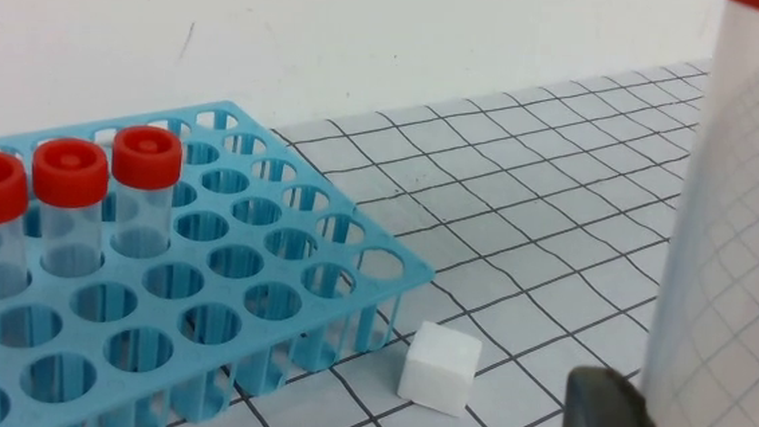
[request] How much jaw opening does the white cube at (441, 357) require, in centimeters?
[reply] roughly 3.3 cm
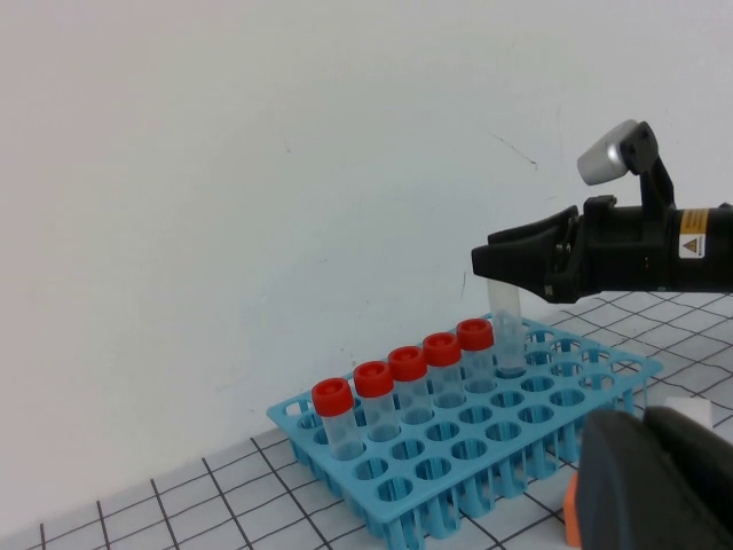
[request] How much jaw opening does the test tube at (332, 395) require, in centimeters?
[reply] roughly 2.3 cm
